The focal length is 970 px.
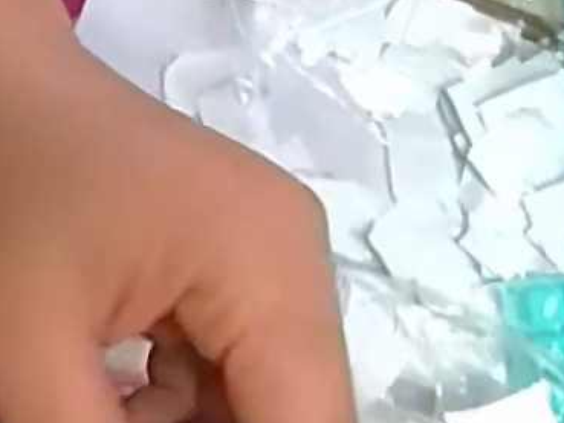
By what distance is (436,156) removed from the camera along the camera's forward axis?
30.6cm

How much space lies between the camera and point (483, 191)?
0.306 meters

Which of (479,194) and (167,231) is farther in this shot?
(479,194)

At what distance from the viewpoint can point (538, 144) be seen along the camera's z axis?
1.005 ft

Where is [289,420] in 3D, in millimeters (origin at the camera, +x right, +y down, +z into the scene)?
(1, 36, 171)

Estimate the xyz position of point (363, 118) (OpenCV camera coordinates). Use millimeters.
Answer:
(26, -30, 312)

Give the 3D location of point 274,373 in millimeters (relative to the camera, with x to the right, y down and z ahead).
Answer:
(-1, 28, 171)

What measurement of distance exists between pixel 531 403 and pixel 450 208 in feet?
0.218

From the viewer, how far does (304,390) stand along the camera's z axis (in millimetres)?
172

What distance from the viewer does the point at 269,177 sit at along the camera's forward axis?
18.7cm

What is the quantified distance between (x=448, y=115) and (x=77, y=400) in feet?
0.575

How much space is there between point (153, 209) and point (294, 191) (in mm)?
28

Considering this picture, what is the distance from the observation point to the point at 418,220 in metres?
0.307

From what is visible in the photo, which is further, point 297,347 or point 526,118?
point 526,118

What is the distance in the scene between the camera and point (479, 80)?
0.311 meters

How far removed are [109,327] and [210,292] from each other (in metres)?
0.021

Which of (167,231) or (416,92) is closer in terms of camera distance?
(167,231)

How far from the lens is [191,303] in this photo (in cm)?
17.4

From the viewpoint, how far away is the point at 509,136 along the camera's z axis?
30.6cm

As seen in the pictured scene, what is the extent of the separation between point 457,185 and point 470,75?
37mm

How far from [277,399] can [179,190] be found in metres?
0.042
